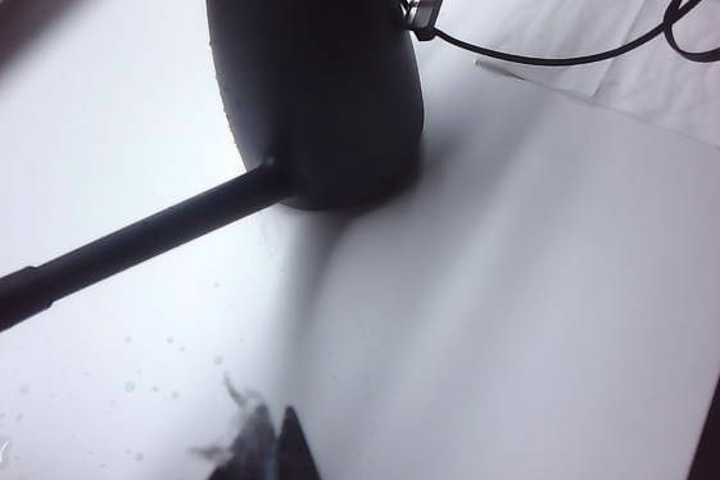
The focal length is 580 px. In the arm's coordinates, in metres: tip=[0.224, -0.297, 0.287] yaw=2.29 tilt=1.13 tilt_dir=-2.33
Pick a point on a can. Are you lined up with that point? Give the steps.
Can: pixel (318, 66)
Where the gripper would land, going straight down: below the image
Offset right in the image ≈ -0.021 m
Offset up in the image ≈ 0.219 m
Image right, in the arm's axes = (cos(yaw), sin(yaw)) = (cos(2.29), sin(2.29)) = (-0.659, 0.752)
Image up, in the arm's axes = (-sin(yaw), cos(yaw)) = (-0.752, -0.659)
Move = offset right * image right + offset up * image up = -0.021 * (-0.659, 0.752) + 0.219 * (-0.752, -0.659) = (-0.151, -0.160) m
Target = tip + move = (0.224, -0.297) + (-0.151, -0.160) = (0.073, -0.457) m
Distance to move = sqrt((-0.151)^2 + (-0.160)^2) = 0.220 m
Lined up (within 0.02 m)? 0.220 >= 0.02, so no
